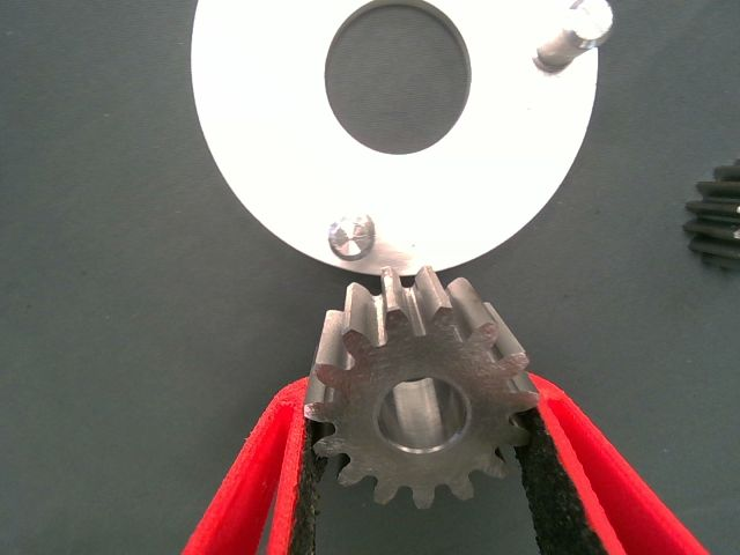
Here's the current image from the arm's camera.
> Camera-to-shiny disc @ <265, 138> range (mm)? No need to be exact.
151 millimetres
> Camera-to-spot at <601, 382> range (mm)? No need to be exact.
186 millimetres
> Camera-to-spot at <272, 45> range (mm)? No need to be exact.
145 millimetres
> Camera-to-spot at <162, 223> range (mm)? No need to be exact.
162 millimetres
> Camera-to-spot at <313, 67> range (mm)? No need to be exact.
147 millimetres
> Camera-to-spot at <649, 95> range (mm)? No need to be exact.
160 millimetres
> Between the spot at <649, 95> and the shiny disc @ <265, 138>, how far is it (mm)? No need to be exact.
138 millimetres
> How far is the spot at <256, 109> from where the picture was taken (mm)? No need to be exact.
149 millimetres
